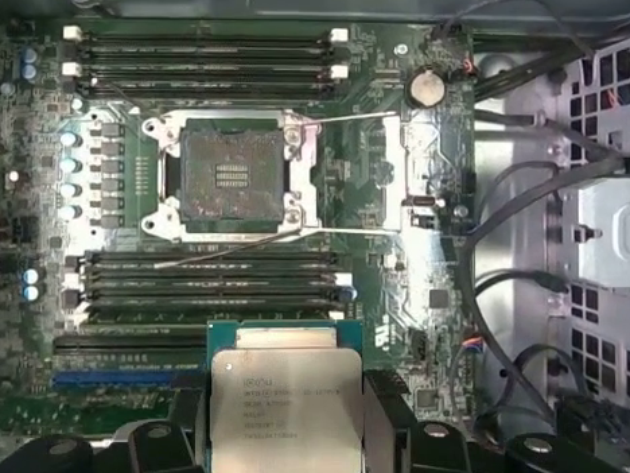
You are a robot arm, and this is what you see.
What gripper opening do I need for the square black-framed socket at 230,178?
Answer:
5.9 cm
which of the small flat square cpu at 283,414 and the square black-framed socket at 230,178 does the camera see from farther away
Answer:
The square black-framed socket
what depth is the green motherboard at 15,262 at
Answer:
30.3 cm
